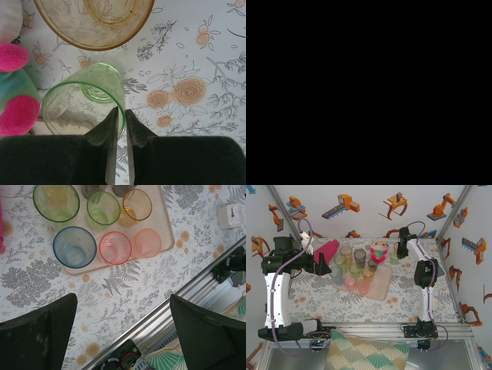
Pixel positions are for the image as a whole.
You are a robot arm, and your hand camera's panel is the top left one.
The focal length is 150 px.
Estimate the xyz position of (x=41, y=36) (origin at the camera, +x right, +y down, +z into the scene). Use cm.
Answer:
(-9.7, -6.4, 17.6)

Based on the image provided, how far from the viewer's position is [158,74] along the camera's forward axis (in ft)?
0.612

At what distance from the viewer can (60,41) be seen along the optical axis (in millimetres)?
176

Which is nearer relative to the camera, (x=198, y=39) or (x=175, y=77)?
(x=198, y=39)

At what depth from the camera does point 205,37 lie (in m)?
0.162

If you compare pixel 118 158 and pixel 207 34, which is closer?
pixel 207 34

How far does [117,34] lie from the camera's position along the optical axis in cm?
16.7

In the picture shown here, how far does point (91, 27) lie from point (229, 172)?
0.172 meters

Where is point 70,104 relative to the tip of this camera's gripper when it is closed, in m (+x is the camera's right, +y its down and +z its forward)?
(-0.057, -0.005, 0.018)

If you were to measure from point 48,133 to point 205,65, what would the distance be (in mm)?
250

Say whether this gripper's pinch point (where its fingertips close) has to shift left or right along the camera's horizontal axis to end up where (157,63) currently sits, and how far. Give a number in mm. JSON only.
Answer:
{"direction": "right", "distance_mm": 41}

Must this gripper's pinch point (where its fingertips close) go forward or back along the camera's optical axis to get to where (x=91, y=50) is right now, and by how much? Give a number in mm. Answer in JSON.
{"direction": "back", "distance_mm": 49}

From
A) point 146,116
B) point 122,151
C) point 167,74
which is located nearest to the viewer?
point 167,74

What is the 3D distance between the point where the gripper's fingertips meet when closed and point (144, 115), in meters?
0.076

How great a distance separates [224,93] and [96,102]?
165mm

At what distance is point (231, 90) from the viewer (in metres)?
0.188

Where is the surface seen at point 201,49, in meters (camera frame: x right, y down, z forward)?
(0.088, -0.047, 0.168)

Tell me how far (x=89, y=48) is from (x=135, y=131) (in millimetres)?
60

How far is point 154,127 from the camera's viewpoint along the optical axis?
0.741 feet

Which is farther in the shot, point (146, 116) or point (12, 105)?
point (146, 116)

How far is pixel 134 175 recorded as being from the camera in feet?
0.225

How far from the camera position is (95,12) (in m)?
0.158

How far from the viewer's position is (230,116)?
20.6cm

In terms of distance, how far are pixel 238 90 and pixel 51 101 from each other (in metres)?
0.216

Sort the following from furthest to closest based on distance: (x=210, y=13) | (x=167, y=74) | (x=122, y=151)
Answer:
(x=122, y=151)
(x=167, y=74)
(x=210, y=13)

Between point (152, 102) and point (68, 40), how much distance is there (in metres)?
0.139

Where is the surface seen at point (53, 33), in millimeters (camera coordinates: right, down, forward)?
(-80, -67, 173)
